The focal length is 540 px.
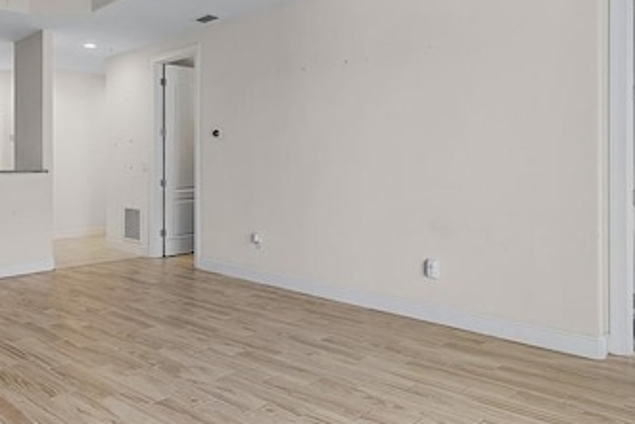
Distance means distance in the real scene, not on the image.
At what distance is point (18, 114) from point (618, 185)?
5.90 meters

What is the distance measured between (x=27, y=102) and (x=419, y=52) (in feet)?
14.4

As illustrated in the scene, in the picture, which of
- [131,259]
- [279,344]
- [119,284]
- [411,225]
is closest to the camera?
[279,344]

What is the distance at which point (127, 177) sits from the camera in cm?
695

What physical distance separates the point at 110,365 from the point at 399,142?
2.62 m

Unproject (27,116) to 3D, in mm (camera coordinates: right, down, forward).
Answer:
(-3346, -1102, 5769)

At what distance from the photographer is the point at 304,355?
3.36m

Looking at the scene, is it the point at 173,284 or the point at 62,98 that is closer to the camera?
the point at 173,284

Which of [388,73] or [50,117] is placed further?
[50,117]

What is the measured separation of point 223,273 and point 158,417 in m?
3.30

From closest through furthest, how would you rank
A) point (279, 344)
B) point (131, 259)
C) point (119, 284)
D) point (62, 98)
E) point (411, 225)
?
point (279, 344) < point (411, 225) < point (119, 284) < point (131, 259) < point (62, 98)

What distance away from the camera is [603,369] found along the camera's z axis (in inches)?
132

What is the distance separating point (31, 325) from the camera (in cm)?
367

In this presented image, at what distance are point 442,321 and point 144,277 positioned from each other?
2953mm

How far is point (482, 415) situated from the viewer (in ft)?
8.82

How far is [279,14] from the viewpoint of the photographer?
4992 mm

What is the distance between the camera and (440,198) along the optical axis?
4.10 metres

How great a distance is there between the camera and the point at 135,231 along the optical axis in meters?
6.93

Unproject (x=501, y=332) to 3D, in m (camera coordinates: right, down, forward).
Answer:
(1.18, 0.78, 3.86)

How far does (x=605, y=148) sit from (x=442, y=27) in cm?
133

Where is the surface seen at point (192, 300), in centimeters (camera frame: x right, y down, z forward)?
(-109, 75, 458)

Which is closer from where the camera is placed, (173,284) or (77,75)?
(173,284)

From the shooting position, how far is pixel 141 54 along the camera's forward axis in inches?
259
